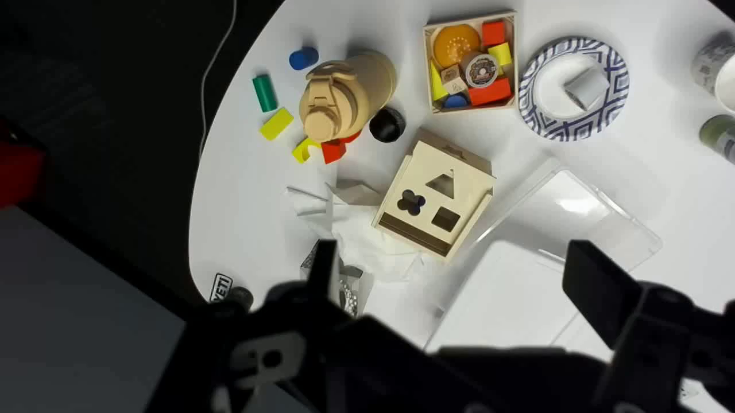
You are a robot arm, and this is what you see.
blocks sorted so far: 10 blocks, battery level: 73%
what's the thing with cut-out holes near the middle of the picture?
a wooden shape sorter box
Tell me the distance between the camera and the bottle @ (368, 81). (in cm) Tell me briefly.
The depth of the bottle @ (368, 81) is 56 cm.
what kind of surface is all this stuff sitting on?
a white table
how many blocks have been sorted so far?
10 blocks have been sorted so far.
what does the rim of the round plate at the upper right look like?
it has a blue and white geometric pattern.
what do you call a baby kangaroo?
a joey
